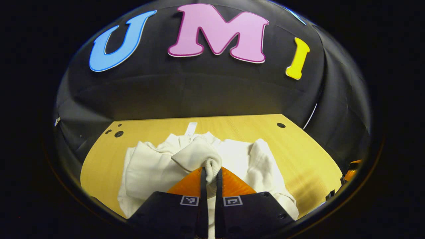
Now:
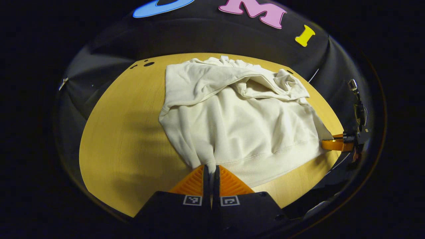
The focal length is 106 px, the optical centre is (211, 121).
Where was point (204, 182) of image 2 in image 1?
on the gripper
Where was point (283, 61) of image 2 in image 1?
[273, 108]
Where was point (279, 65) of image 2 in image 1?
[267, 117]
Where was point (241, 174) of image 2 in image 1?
out of view
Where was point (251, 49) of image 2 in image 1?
[228, 106]
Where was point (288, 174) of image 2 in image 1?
out of view
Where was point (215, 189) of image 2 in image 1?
on the gripper
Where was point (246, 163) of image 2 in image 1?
out of view
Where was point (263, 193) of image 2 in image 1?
on the gripper
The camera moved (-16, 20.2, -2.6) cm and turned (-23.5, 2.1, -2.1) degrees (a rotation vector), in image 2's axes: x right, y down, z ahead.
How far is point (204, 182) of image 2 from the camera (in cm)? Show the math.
In image 1: it moves with the camera, so can't triangulate
Depth ~ 9.5 cm
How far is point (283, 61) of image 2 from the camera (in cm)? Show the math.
In image 1: (273, 108)
Lens distortion: too large to triangulate
Depth ~ 50.7 cm
